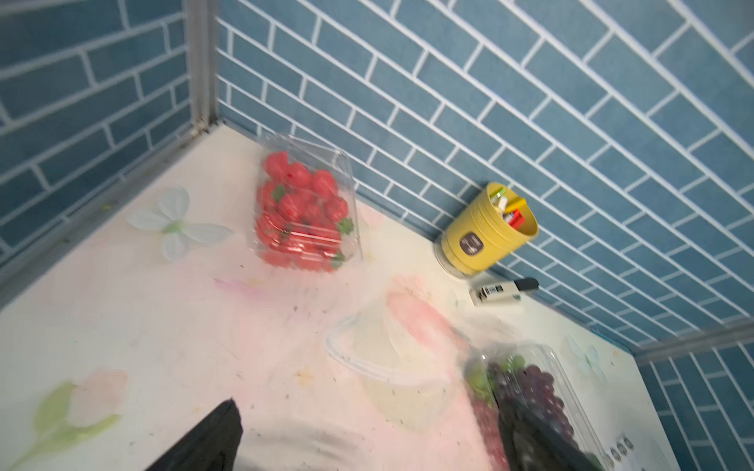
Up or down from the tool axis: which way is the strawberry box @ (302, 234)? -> down
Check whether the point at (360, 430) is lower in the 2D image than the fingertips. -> yes
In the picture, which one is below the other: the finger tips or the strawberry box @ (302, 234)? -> the finger tips
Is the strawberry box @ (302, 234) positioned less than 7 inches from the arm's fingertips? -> no
